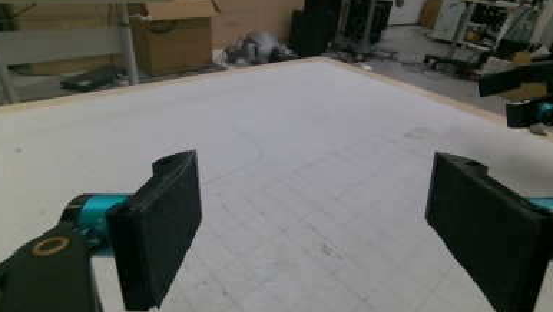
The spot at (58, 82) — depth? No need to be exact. ~2.0m
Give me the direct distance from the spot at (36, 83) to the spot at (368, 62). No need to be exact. ~2.8m
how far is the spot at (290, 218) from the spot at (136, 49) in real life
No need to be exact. ~2.4m
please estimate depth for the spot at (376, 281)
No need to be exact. ~0.2m
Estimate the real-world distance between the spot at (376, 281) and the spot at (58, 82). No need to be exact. ~2.4m
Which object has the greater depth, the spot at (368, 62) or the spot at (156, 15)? The spot at (368, 62)
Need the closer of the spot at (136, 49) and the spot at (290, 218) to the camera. The spot at (290, 218)
